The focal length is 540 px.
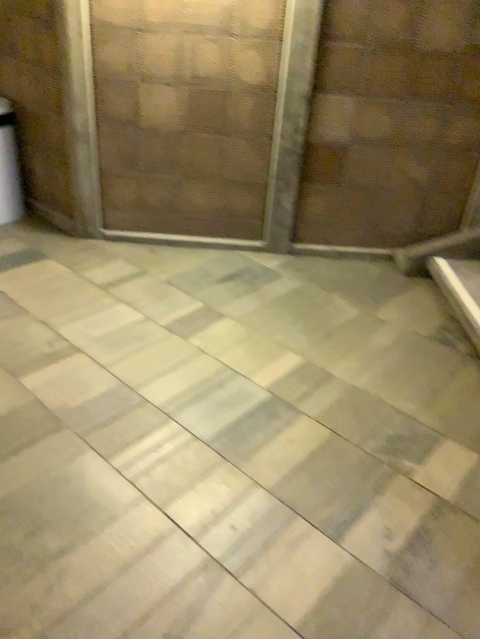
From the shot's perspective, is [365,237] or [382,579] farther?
[365,237]

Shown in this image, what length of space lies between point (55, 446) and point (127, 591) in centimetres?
63

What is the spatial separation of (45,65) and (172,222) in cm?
115

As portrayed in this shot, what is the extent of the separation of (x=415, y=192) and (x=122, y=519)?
8.16 ft

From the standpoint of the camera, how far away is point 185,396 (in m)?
2.17

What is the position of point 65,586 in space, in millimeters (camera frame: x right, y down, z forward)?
(-474, 748, 1458)

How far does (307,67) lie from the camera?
2852mm

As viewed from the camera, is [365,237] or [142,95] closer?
[142,95]

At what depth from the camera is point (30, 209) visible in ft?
12.0

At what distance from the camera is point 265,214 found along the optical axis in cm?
330

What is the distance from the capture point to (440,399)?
2275 millimetres

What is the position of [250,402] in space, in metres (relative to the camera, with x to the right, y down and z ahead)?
(0.04, 0.36, 2.17)

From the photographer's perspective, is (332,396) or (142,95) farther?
(142,95)

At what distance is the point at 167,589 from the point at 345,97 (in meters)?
2.56

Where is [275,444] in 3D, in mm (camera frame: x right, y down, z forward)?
(133, 488, 1981)

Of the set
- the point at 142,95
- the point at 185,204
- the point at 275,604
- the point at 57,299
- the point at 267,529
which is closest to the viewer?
the point at 275,604

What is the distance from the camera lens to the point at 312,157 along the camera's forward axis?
3115mm

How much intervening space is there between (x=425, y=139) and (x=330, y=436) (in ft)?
6.23

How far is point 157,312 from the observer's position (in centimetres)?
272

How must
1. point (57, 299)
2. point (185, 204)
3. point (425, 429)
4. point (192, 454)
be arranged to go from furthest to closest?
point (185, 204) → point (57, 299) → point (425, 429) → point (192, 454)

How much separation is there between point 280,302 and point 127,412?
3.72ft

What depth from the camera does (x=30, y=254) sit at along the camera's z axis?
319cm

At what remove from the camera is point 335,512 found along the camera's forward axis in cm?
174
